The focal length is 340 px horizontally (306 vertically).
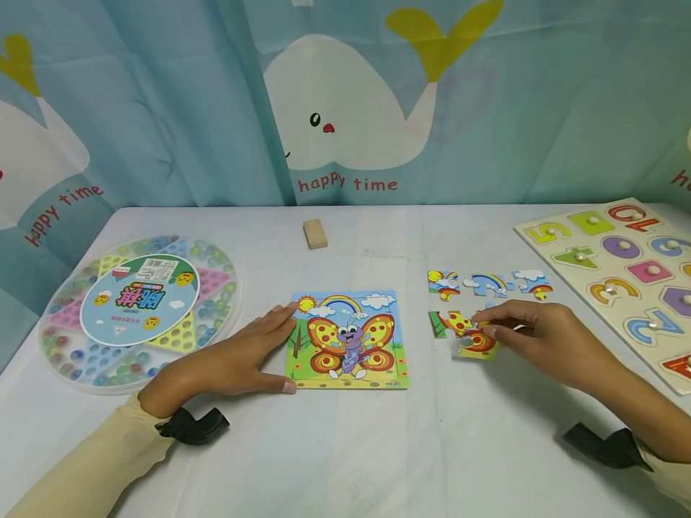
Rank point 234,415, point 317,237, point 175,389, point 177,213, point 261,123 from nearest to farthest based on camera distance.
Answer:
point 175,389 < point 234,415 < point 261,123 < point 317,237 < point 177,213

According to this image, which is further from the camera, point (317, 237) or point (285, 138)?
point (317, 237)

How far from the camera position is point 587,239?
0.554 m

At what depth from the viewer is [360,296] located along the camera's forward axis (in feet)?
1.605

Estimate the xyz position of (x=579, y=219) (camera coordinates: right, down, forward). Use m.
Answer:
(0.374, -0.070, 0.582)

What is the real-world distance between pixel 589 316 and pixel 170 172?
0.677m

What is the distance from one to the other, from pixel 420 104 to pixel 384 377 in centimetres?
38.3

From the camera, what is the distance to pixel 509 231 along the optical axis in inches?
22.64

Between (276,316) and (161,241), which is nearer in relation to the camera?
(276,316)

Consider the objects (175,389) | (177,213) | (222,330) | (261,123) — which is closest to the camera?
(175,389)

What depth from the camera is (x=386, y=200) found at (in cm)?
62.8

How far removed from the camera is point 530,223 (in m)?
0.582

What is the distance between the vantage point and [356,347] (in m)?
0.440

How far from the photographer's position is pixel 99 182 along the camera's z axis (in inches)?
23.46

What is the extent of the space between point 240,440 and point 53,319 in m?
0.331

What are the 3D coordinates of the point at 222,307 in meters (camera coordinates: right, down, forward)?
(-0.173, 0.076, 0.470)

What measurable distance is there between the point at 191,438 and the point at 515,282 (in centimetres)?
46.1

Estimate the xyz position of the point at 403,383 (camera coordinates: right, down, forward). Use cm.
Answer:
(6.7, 16.2, 40.8)

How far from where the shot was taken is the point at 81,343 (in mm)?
428

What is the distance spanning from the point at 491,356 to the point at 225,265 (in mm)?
391

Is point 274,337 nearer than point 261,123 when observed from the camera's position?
Yes

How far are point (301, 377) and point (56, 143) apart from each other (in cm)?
56.1

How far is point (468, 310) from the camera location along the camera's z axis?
1.555 feet
